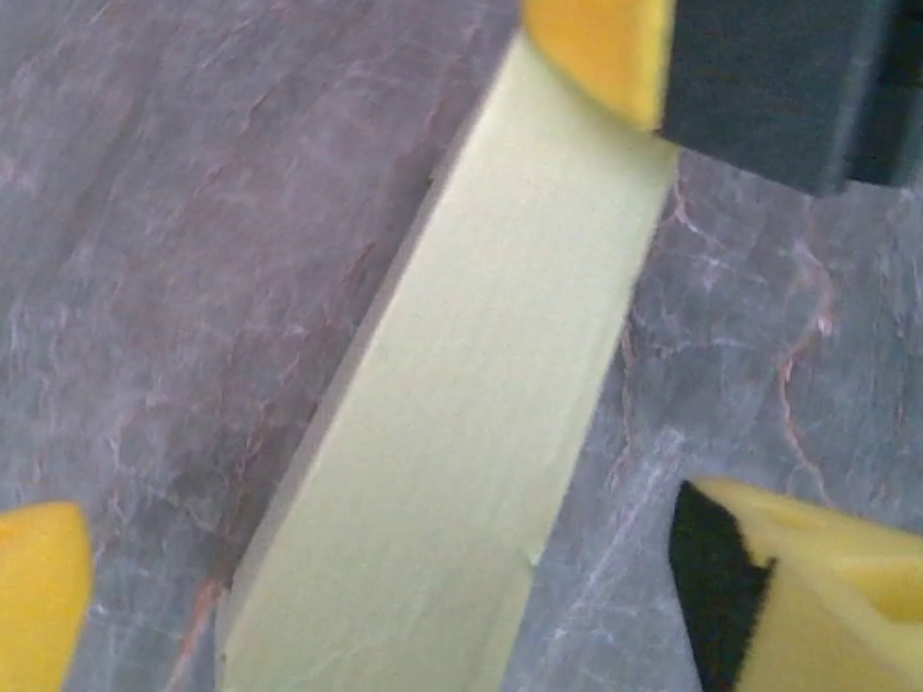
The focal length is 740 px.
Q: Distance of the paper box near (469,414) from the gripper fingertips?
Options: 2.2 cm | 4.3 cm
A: 4.3 cm
